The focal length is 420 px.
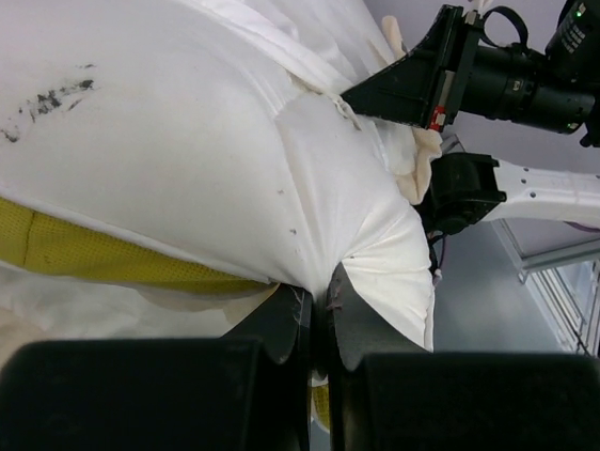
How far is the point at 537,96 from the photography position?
325 millimetres

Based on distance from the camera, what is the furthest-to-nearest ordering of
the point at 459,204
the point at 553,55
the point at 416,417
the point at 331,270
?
1. the point at 459,204
2. the point at 553,55
3. the point at 331,270
4. the point at 416,417

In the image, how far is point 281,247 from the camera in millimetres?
130

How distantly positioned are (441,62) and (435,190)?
0.19 m

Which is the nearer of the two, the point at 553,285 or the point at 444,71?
the point at 444,71

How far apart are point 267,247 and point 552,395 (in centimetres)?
10.4

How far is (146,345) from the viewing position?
35 mm

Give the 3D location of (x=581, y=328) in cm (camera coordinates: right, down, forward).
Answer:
(61.3, 22.5, 88.3)

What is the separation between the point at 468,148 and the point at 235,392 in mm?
842

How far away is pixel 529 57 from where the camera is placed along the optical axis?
32.4 centimetres

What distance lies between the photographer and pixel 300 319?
0.09 meters

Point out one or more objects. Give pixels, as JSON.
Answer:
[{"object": "pillow", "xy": [160, 160]}, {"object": "yellow band", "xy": [75, 251]}]

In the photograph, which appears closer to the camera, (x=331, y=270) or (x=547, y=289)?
(x=331, y=270)

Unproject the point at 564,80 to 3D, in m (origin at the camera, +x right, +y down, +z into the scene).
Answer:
(0.206, -0.113, 0.312)

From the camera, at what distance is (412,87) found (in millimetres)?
345

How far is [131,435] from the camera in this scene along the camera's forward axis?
0.101 ft

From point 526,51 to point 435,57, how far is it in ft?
0.25

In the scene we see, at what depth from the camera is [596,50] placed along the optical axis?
0.909ft
